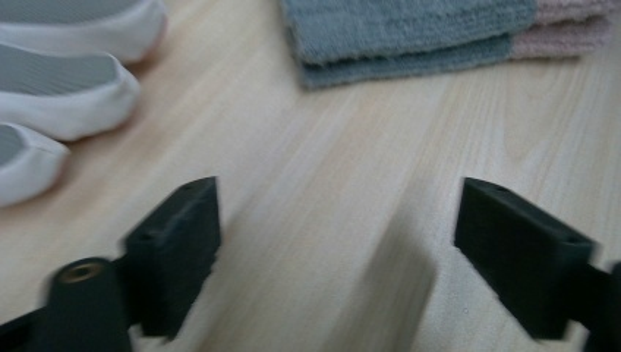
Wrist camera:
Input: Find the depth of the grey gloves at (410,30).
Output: 13.7 centimetres
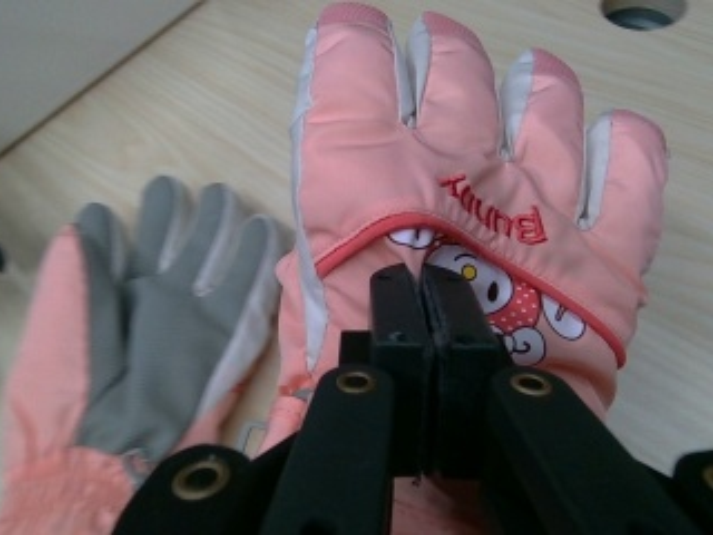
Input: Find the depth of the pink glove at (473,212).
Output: 10.6 centimetres
